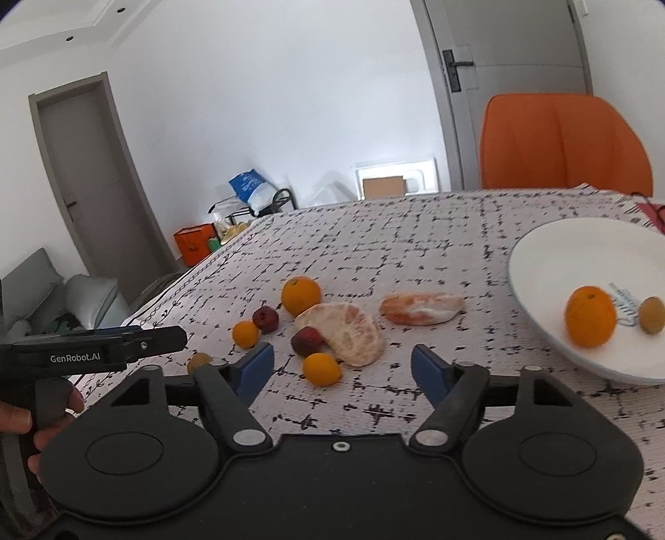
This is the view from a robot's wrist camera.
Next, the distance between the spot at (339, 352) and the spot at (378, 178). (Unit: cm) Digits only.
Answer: 157
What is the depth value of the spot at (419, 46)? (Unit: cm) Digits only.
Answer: 121
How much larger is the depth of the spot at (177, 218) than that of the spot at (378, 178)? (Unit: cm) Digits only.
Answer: 80
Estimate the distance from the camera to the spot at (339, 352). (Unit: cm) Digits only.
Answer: 22
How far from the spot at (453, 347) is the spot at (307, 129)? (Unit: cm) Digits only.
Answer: 176
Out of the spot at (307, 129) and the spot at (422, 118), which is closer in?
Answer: spot at (422, 118)
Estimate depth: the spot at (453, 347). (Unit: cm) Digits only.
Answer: 20
